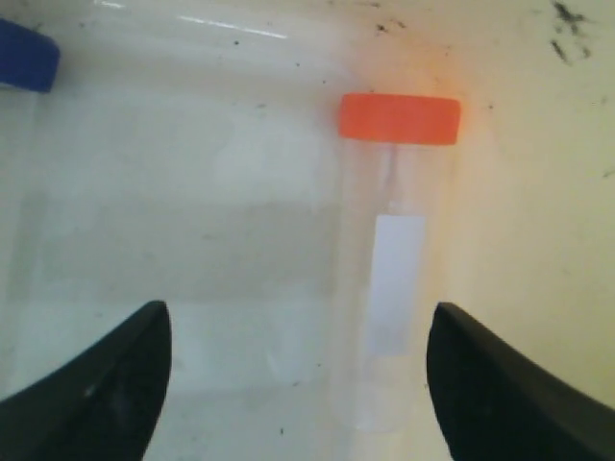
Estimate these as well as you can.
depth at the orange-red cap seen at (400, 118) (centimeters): 13
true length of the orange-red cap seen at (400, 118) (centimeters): 3
